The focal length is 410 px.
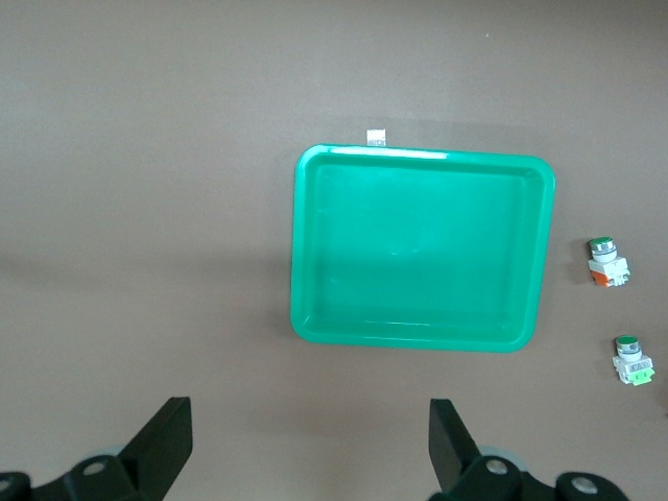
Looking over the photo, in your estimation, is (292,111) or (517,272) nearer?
(292,111)

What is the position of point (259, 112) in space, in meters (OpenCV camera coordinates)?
(-0.102, -0.186, 0.526)

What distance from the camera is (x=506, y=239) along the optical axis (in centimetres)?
55.7

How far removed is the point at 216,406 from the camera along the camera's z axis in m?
0.62

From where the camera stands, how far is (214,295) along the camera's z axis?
0.58 meters

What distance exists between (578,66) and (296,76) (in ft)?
1.18

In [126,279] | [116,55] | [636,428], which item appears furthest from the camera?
[636,428]

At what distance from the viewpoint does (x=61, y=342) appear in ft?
1.97

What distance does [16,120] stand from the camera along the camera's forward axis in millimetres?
532

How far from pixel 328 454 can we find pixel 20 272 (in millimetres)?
531

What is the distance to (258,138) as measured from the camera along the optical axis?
533 millimetres

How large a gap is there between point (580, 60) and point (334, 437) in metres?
0.63

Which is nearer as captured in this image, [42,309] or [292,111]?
[292,111]

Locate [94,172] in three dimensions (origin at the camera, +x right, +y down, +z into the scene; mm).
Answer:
(-330, -112, 545)

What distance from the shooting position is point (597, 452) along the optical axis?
62.9 cm

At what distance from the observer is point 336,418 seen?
62.0 centimetres

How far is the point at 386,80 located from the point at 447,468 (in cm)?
48.8

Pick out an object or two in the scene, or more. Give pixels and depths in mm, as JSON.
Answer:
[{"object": "green tray", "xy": [297, 251], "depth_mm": 532}]
